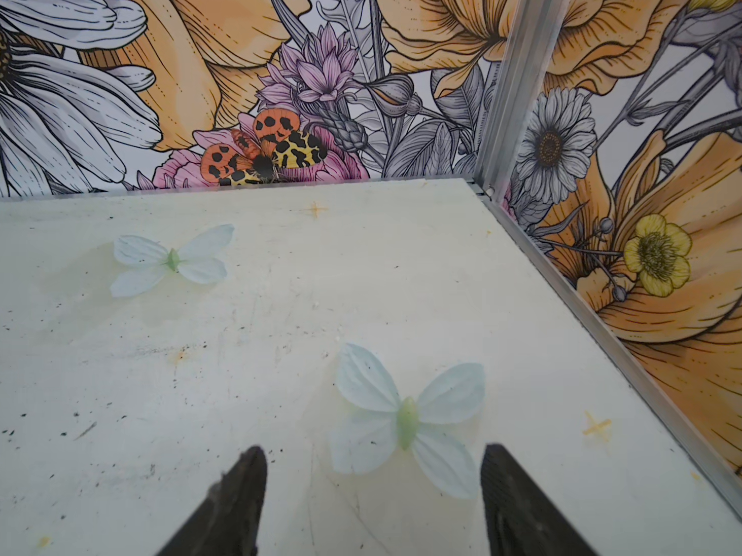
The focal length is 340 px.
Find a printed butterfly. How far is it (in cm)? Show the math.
Position in the image: (244, 164)
Endpoints: (201, 173), (302, 132)
Apparent span = √((302 - 201)² + (173 - 132)²) = 109 px
True span ≈ 13.2 cm
Depth = focal length × true span / apparent span = 340 × 13.2 / 109 = 41.2 cm
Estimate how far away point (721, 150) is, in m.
0.239
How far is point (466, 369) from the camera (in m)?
0.243
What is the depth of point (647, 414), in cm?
22.7
